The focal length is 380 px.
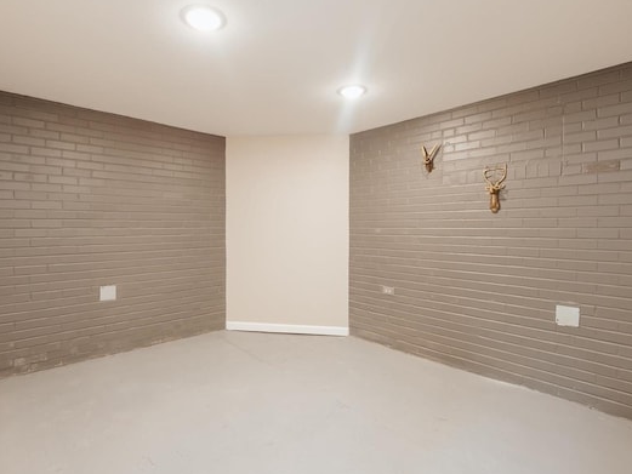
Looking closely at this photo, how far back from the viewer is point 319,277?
14.4 feet

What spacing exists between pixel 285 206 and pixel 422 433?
280 cm

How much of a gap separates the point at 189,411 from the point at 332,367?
1328 mm

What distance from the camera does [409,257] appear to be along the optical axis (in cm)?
381

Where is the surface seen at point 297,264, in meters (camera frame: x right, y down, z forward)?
(-0.22, 0.33, 4.42)

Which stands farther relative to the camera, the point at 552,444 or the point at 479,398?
the point at 479,398

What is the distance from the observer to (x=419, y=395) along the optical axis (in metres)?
2.84

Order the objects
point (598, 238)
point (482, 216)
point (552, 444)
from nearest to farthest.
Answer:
point (552, 444) < point (598, 238) < point (482, 216)

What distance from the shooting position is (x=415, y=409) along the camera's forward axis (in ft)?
8.61

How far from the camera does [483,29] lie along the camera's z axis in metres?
2.11

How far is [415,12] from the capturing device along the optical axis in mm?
1941

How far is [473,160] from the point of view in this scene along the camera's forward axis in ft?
10.9

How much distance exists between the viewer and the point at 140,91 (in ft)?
9.50

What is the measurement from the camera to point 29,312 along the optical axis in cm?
297

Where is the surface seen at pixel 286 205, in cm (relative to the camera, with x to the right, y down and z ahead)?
(-35, -37, 442)

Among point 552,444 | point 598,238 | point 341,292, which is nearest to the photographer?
point 552,444

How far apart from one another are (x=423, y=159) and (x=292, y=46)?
1.86 metres

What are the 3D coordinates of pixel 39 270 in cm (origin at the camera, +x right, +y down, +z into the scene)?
(-236, 29, 303)

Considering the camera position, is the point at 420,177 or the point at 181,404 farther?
the point at 420,177

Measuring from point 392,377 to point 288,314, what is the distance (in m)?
1.59

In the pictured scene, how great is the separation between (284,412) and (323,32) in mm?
2340

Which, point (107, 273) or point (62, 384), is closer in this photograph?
point (62, 384)

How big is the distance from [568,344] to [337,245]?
7.50 ft
